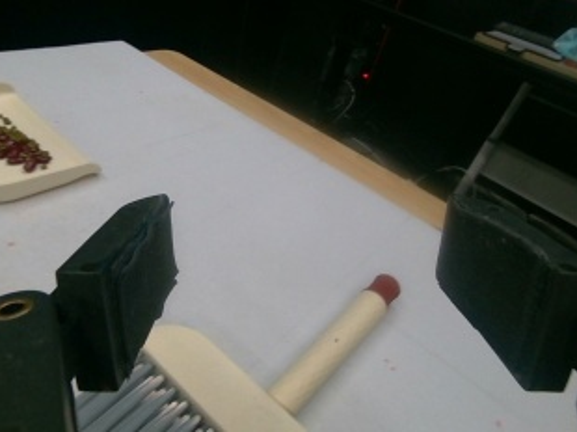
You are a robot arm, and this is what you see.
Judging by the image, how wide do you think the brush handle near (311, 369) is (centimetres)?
1.9 cm
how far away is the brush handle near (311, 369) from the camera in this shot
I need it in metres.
0.235 m
